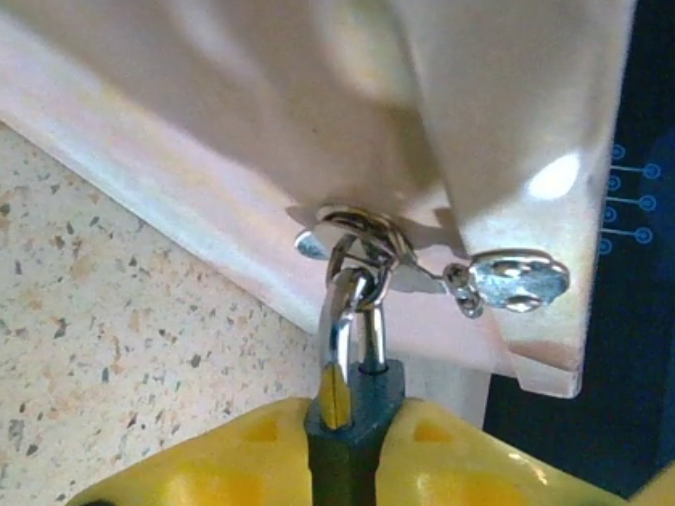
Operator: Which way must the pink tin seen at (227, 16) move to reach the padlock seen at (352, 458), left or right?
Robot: right
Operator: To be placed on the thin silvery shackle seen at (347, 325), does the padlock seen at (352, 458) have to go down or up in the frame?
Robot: up
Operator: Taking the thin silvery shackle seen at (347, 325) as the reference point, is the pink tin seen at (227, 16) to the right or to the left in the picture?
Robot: left
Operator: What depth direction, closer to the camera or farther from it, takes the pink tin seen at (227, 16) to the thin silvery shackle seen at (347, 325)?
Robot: farther
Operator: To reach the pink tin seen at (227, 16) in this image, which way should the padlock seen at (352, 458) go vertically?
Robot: up
